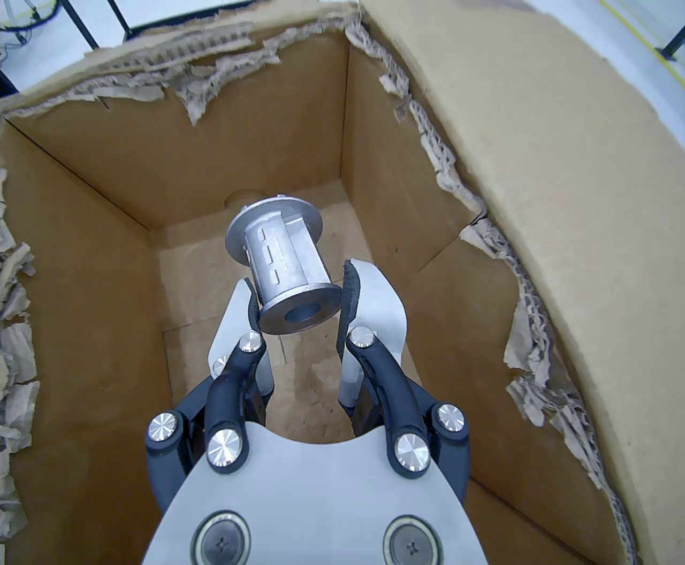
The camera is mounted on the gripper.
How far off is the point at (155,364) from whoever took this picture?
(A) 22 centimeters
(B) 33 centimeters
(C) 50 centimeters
A

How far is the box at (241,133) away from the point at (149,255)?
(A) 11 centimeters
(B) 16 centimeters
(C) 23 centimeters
B

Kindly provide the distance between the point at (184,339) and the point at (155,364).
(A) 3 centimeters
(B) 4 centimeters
A

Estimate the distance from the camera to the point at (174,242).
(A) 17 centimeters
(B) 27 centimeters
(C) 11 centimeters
B

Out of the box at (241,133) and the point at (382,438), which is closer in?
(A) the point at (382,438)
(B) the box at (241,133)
A

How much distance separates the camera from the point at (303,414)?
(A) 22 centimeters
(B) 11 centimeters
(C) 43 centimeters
A

